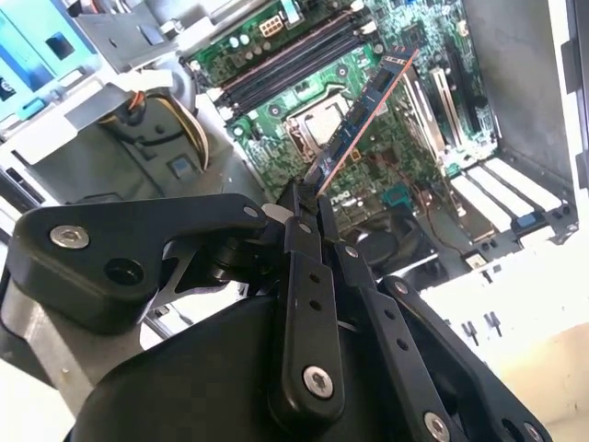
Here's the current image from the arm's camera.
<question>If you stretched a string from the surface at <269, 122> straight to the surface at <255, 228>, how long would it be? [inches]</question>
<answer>Roughly 11.1 in.</answer>
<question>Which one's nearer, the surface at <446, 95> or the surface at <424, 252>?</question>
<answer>The surface at <424, 252>.</answer>
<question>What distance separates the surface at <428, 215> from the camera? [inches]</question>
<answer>Roughly 14.9 in.</answer>
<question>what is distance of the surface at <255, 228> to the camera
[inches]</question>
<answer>Roughly 4.2 in.</answer>
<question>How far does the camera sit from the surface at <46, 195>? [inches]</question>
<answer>Roughly 9.2 in.</answer>
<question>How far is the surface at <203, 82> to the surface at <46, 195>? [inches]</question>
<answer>Roughly 6.9 in.</answer>
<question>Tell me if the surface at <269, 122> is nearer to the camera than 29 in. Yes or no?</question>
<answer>Yes.</answer>
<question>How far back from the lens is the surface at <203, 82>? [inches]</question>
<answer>Roughly 13.5 in.</answer>
